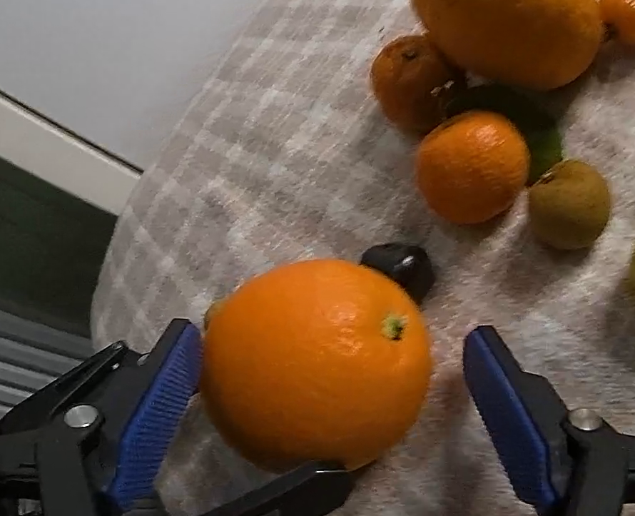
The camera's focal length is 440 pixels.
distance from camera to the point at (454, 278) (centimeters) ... 14.1
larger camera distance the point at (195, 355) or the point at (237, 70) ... point at (237, 70)
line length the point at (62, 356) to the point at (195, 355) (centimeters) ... 50.0
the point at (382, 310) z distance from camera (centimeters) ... 11.1
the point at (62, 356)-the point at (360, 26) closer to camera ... point at (360, 26)
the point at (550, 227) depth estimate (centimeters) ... 11.1
